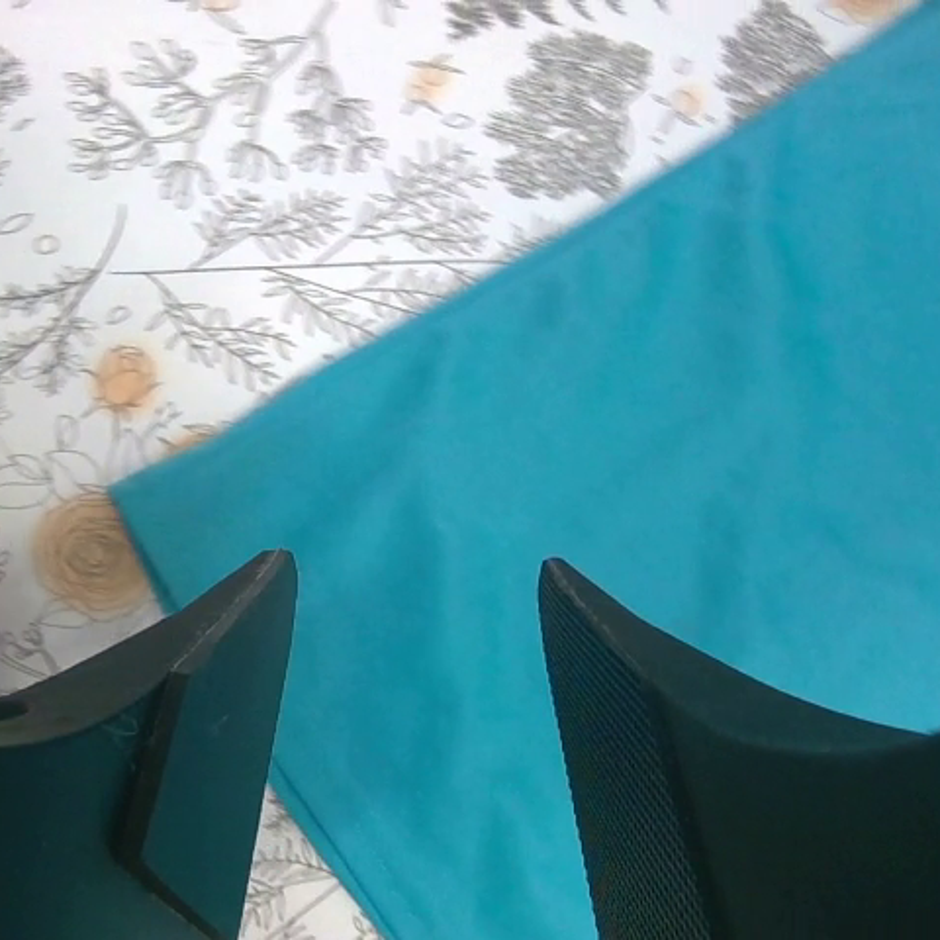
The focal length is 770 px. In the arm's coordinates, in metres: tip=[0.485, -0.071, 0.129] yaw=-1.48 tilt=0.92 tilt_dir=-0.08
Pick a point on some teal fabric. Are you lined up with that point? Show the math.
Teal fabric: at (766, 396)
Where the gripper would land if it went straight down: (343, 537)
Offset right in the picture ≈ 0.158 m
Offset up in the picture ≈ 0.051 m
Picture right, in the arm's axes = (cos(yaw), sin(yaw)) = (cos(-1.48), sin(-1.48)) = (0.091, -0.996)
Picture up, in the arm's axes = (-sin(yaw), cos(yaw)) = (0.996, 0.091)
Move = offset right × picture right + offset up × picture up = 0.158 × (0.091, -0.996) + 0.051 × (0.996, 0.091) = (0.065, -0.153) m
New position = tip + move = (0.485, -0.071) + (0.065, -0.153) = (0.550, -0.224) m
Distance to move = √(0.065² + (-0.153)²) = 0.166 m
Lined up (within 0.02 m)? 0.166 ≥ 0.02, so no
